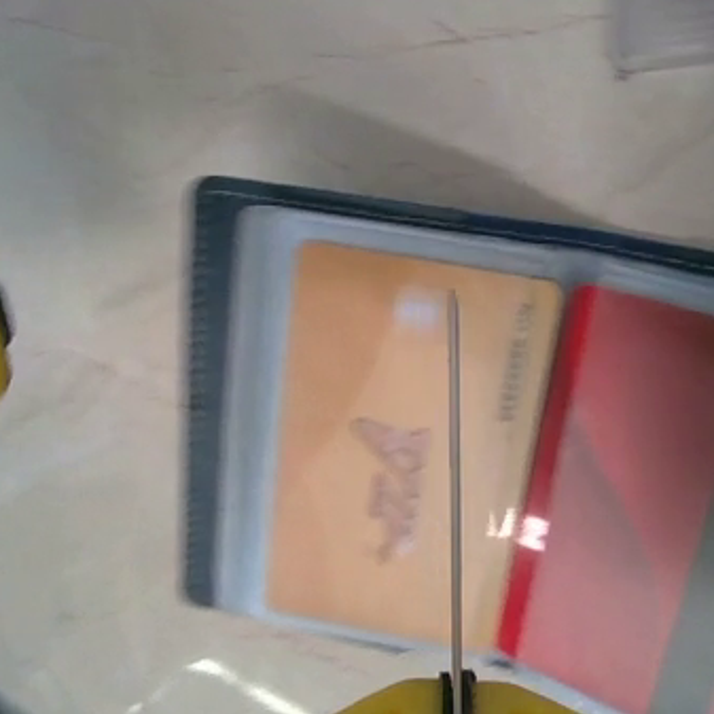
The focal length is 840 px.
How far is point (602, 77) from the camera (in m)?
0.163
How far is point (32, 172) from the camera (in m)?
0.257
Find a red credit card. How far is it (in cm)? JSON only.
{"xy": [689, 424], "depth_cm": 15.7}
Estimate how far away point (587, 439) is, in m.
0.167
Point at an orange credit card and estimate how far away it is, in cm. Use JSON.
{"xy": [359, 560], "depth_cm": 18.6}
